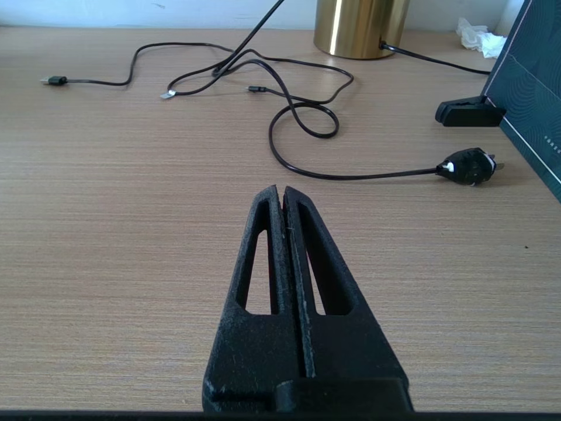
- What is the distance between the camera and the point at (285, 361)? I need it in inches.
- About 2.8 in
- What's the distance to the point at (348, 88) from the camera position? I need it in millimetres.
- About 454 mm
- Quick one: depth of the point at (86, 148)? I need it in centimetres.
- About 34.7 cm
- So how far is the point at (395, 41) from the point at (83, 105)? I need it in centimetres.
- About 39.7 cm
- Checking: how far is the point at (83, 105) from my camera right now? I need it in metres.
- About 0.399 m
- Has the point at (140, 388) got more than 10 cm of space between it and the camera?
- Yes
